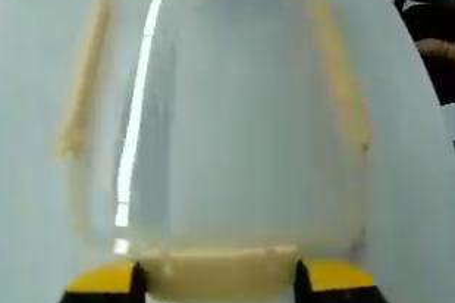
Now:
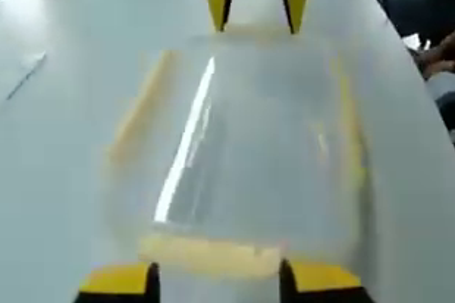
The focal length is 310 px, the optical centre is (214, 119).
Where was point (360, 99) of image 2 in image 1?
[377, 241]
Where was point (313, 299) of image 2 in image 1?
on the gripper
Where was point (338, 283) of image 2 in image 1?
on the gripper
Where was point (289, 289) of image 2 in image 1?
on the gripper
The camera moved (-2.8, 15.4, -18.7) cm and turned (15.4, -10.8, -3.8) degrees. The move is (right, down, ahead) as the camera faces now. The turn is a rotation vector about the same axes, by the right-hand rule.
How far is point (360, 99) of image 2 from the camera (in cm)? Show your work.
In image 1: (377, 241)
Lens distortion: too large to triangulate
Depth ≈ 31.2 cm
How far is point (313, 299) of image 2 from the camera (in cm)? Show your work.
In image 1: it moves with the camera, so can't triangulate
Depth ≈ 8.4 cm
